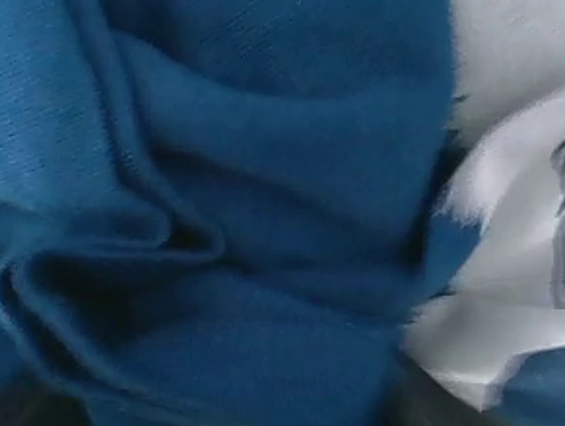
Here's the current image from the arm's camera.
**Compare the depth of the point at (212, 177) and the point at (534, 331). Which is farther?
1) the point at (534, 331)
2) the point at (212, 177)**
1)

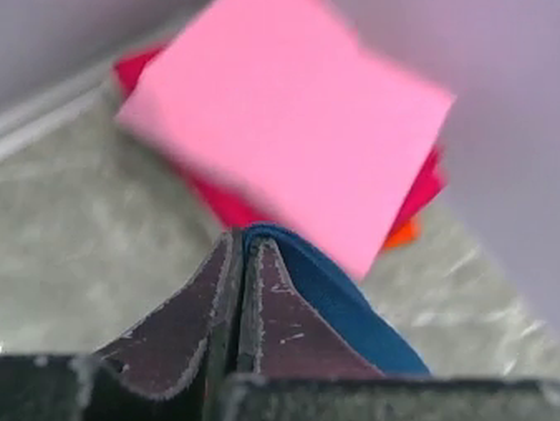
**Compare the depth of the point at (86, 48) and the point at (33, 325). Which is farther?
1) the point at (86, 48)
2) the point at (33, 325)**
1)

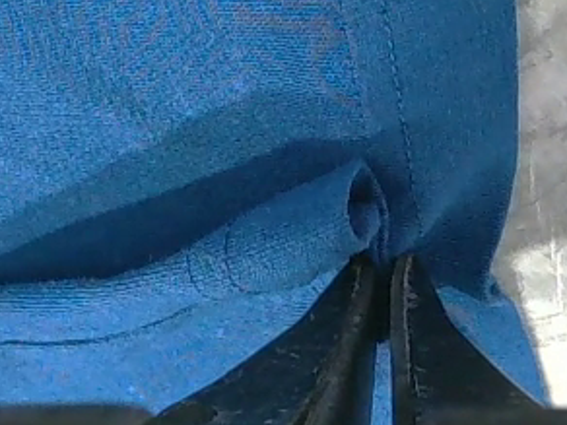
**Compare the depth of the point at (488, 115) and the point at (66, 193). Which is farther?
1) the point at (488, 115)
2) the point at (66, 193)**
2)

